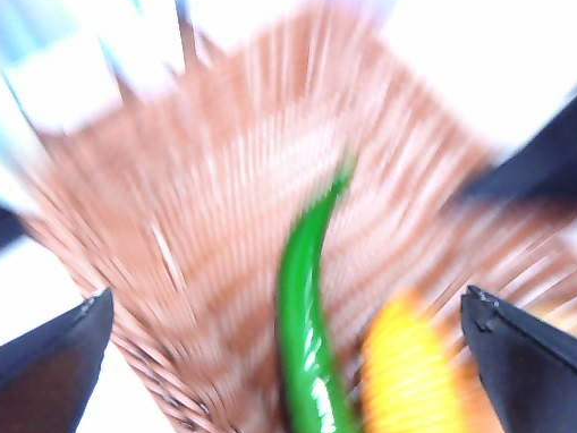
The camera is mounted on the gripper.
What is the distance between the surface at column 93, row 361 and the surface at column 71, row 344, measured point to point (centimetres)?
1.4 cm
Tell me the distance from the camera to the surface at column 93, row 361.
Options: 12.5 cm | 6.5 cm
12.5 cm
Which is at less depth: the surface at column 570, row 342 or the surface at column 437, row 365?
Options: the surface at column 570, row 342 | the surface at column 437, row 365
the surface at column 570, row 342
